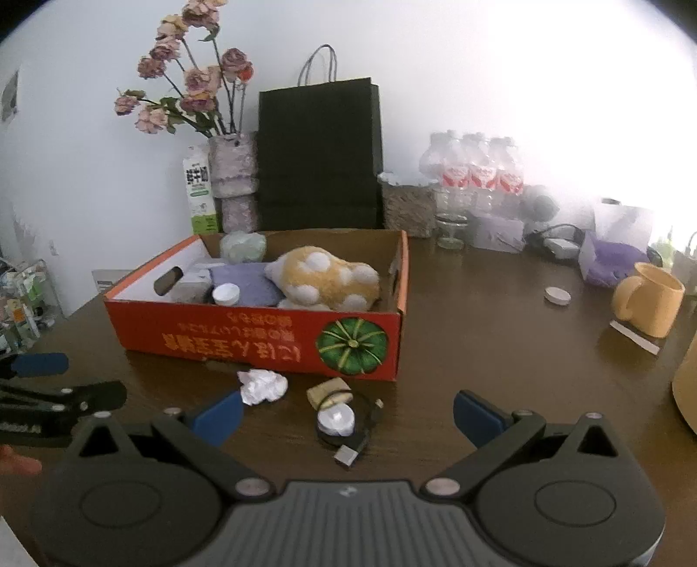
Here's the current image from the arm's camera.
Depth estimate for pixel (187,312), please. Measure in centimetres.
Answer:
27.5cm.
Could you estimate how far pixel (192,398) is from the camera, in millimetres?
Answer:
269mm.
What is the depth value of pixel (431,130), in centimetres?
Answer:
61.3cm.
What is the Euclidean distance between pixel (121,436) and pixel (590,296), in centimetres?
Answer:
56.2cm.
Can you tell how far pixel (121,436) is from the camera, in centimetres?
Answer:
6.3cm.
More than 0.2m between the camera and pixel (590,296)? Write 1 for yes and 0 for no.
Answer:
1
